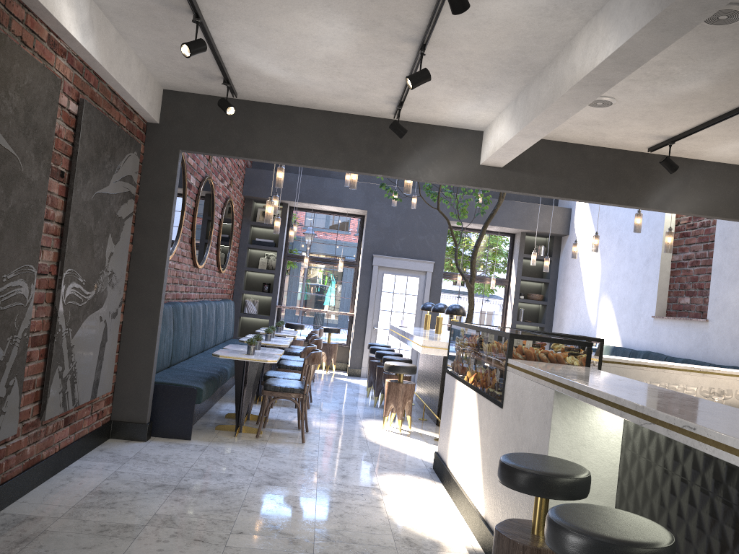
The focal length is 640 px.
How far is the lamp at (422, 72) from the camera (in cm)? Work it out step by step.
Opposite edges: (421, 53), (431, 79)
Physical span ~ 17.2 cm
Apparent span = sqrt((431 - 421)**2 + (79 - 53)**2) = 28 px
Distance = focal length * physical span / apparent span = 640 * 17.2 / 28 = 393.1 cm
